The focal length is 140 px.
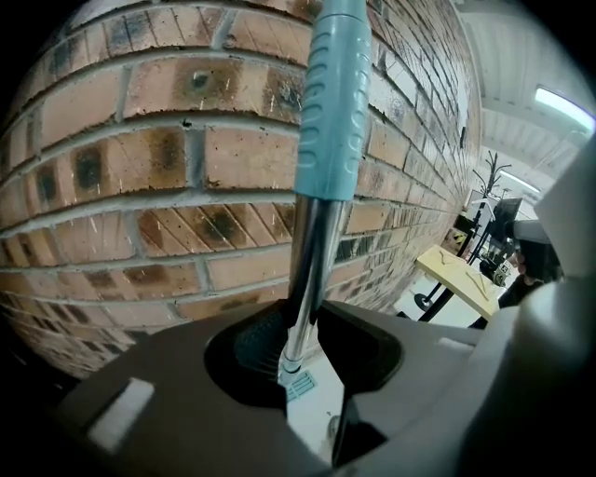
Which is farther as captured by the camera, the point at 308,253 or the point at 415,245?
the point at 415,245

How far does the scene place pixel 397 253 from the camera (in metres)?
0.409

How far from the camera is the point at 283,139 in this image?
0.358 feet

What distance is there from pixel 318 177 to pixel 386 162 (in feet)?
0.668

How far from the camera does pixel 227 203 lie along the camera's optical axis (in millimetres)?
115

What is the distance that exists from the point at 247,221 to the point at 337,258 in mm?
168

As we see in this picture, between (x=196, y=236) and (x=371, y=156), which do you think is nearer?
(x=196, y=236)

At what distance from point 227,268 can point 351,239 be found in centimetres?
19.2

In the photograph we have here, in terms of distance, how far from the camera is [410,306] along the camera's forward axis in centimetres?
121.4

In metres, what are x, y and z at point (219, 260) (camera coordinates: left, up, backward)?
(0.085, -0.028, -0.136)

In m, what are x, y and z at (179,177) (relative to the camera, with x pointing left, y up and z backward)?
(0.094, 0.044, -0.085)

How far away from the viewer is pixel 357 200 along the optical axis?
0.191 meters

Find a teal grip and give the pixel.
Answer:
(331, 102)

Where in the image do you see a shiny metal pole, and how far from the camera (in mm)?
[311, 261], 65 mm

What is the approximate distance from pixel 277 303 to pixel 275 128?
137mm

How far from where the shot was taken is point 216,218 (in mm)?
116

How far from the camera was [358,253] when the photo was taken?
0.270 m

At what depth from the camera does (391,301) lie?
0.987 m

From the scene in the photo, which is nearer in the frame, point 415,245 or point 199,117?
point 199,117
